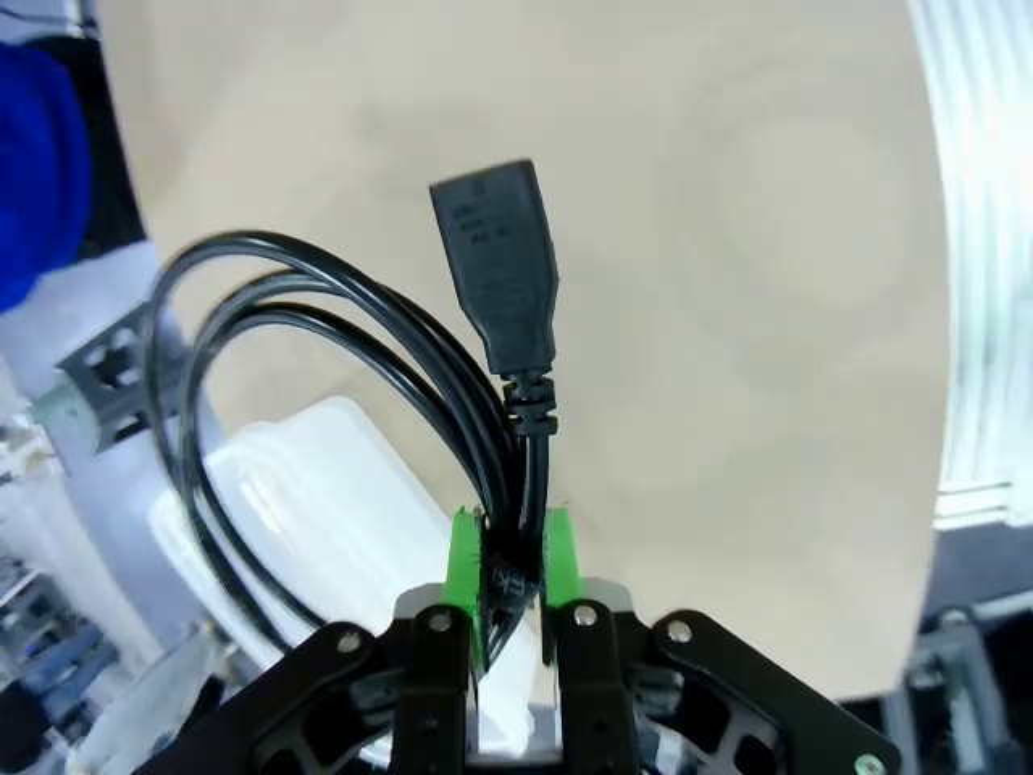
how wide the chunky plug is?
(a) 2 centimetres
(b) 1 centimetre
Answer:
(a)
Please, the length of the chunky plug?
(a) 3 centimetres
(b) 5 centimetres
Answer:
(b)
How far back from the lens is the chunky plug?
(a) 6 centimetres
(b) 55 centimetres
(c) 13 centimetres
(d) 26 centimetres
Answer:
(c)
